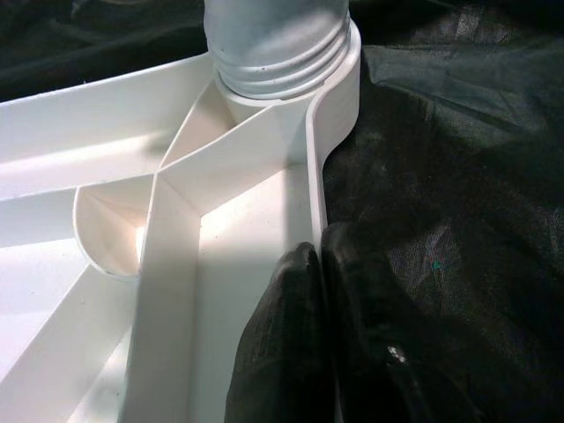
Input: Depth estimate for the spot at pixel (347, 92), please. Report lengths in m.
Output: 0.134
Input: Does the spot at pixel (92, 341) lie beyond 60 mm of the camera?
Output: yes
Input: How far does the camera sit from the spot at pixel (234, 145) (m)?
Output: 0.143
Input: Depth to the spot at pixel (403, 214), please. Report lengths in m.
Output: 0.144
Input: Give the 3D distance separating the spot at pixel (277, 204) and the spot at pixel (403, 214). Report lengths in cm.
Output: 5.1
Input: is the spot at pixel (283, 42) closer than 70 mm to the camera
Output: no
